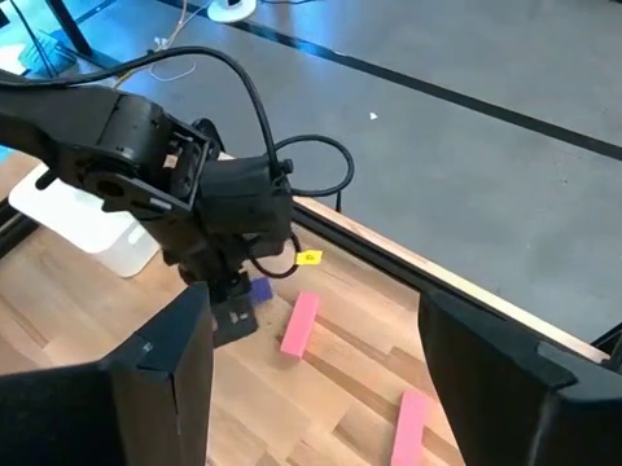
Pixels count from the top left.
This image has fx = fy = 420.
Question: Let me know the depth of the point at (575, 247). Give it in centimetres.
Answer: 144cm

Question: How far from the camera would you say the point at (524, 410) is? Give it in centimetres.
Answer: 7cm

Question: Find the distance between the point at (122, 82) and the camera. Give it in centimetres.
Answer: 224cm

